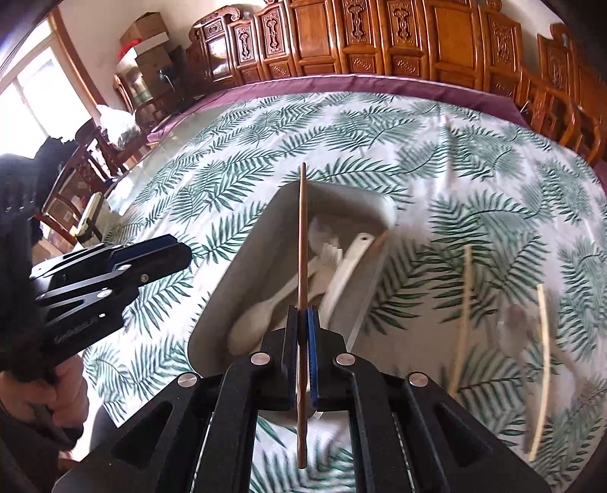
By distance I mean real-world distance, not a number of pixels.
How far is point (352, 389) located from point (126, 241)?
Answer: Approximately 47.8 cm.
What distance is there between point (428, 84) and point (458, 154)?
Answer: Approximately 74.2 cm.
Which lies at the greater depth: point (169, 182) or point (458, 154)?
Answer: Point (169, 182).
